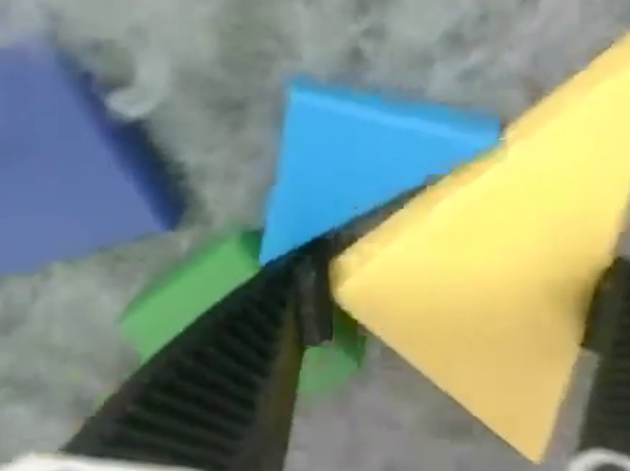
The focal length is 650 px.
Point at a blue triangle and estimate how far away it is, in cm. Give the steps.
Pixel: (68, 183)
Edges: (10, 46), (73, 259)
Apparent span = √((73 − 10)² + (259 − 46)²) = 222 px
Physical span ≈ 4.0 cm
Depth = focal length × physical span ÷ apparent span = 650 × 4.0 ÷ 222 = 11.7 cm
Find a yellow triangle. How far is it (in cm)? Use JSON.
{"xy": [475, 278], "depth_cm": 11.6}
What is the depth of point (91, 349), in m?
0.141
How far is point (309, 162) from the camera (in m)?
0.111
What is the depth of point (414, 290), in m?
0.118
